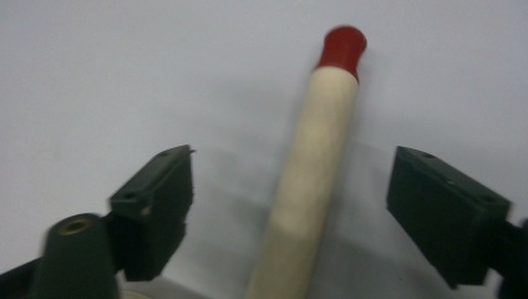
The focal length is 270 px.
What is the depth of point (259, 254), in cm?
10.6
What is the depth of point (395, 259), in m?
0.107
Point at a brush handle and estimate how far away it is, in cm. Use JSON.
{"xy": [284, 264], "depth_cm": 9.9}
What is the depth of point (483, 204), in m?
0.061
